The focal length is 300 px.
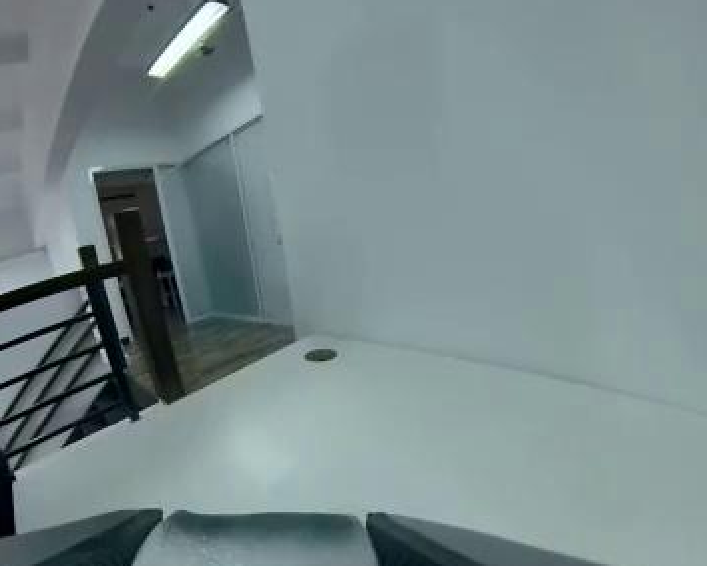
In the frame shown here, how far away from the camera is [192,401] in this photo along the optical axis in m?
0.41

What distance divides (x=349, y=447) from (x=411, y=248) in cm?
37.4

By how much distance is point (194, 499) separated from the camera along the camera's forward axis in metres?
0.21

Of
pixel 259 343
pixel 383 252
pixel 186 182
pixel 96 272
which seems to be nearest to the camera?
pixel 383 252

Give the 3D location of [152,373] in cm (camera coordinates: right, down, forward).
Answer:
(-131.8, 55.0, 162.8)

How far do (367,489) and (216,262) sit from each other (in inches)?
202.14

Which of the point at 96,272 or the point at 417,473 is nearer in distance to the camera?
the point at 417,473

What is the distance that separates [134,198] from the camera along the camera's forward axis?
4.20m

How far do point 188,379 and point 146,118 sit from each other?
426.2 centimetres

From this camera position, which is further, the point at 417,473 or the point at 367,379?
the point at 367,379

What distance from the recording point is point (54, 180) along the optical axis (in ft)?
8.60

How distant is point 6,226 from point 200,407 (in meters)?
6.18

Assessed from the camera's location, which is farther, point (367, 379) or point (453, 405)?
point (367, 379)

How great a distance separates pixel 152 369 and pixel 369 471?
75.45 inches

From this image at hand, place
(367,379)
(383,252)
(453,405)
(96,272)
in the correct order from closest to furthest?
(453,405), (367,379), (383,252), (96,272)

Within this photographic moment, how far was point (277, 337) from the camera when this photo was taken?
3626 mm

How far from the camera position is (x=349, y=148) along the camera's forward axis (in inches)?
23.50

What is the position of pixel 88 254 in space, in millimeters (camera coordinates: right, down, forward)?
(-2646, -483, 2417)

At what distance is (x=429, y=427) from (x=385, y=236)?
359 millimetres

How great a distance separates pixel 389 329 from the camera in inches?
24.28

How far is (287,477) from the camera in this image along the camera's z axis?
256 millimetres

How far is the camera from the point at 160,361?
162.2cm

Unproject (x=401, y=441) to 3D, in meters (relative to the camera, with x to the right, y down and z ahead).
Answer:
(0.062, 0.174, 0.317)
